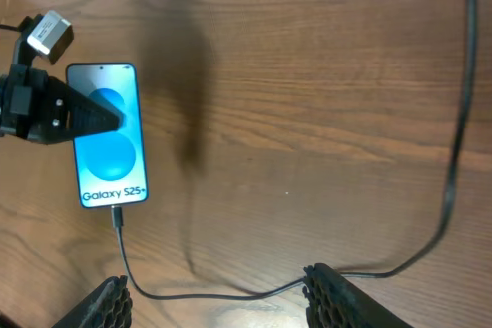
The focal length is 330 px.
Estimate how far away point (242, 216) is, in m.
0.403
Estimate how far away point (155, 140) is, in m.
0.499
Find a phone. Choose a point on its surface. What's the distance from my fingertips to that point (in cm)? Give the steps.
Where the fingertips would meet: pixel (205, 297), depth ≈ 9.5 cm
Phone: pixel (107, 151), depth ≈ 35.5 cm
Ahead = object depth − fingertip depth = 35.5 − 9.5 = 26.0 cm
Right of the fingertips ≈ -10.8 cm
Down from the fingertips ≈ -6.4 cm
Straight-line distance = √(ahead² + right² + down²) = √(26.0² + (-10.8)² + (-6.4)²) = 28.9 cm
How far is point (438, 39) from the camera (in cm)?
32.9
